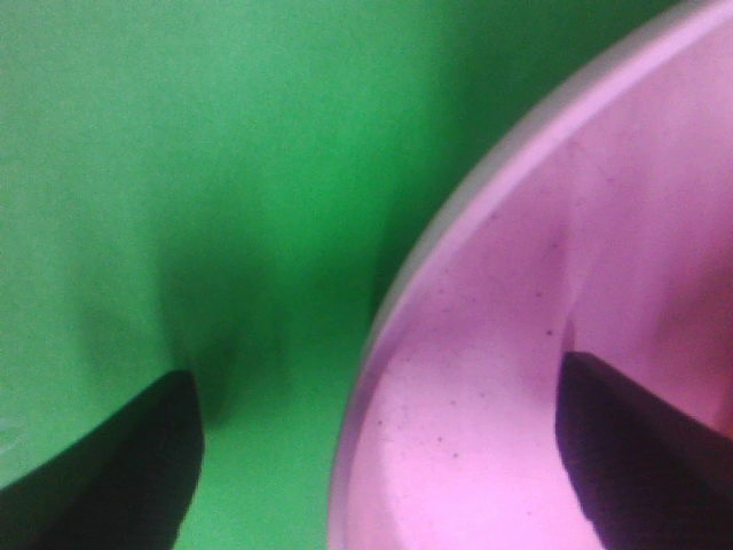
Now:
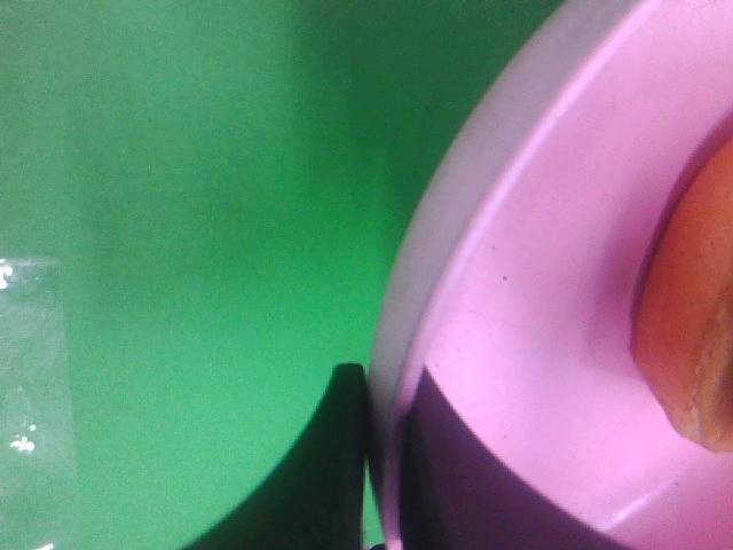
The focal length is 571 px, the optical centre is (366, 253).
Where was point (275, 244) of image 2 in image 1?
[265, 423]
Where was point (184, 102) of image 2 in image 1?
[107, 254]
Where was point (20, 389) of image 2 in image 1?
out of view
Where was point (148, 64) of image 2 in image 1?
[47, 210]
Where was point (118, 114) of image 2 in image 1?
[18, 277]
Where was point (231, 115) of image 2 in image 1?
[178, 264]
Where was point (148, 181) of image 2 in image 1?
[74, 357]
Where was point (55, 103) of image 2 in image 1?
out of view
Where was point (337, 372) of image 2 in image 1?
on the gripper
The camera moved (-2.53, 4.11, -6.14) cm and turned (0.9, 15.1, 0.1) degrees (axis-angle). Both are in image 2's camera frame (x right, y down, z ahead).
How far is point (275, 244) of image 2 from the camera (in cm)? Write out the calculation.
Same point in image 1: (265, 423)
Lens distortion: small
Corrected for the turn = (265, 423) rotated by (-0.9, -15.1, -0.1) degrees = (97, 449)
Shift in y = 449 - 244 = 205 px
Pixels from centre = 449 - 253 = 196 px
Depth = (focal length * move down - pixels from centre * move ahead) / shift = (571 * 4.11 - 196 * (-6.14)) / 205 = (2346.81 - (-1203.44)) / 205 = 3550.25 / 205 = 17.3 cm
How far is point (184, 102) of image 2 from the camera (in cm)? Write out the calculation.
Same point in image 1: (107, 254)
Lens distortion: small
Corrected for the turn = (107, 254) rotated by (-0.9, -15.1, -0.1) degrees = (-105, 265)
Shift in x = -105 - 184 = -289 px
Pixels from centre = -105 - 366 = -471 px
Depth = (focal length * move right - pixels from centre * move ahead) / shift = (571 * (-2.53) - (-471) * (-6.14)) / (-289) = (-1444.63 - 2891.94) / (-289) = -4336.57 / (-289) = 15.0 cm
